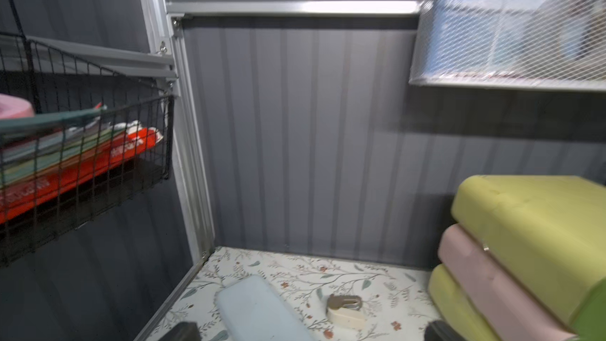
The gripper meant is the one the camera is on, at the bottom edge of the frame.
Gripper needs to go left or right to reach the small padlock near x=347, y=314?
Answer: Right
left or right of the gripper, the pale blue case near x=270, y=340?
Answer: Left
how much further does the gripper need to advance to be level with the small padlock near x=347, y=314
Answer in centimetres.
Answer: 20.7 cm
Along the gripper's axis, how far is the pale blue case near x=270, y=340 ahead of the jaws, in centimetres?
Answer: 15.7 cm
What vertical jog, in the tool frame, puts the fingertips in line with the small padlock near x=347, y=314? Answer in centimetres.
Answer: 24.9 cm down
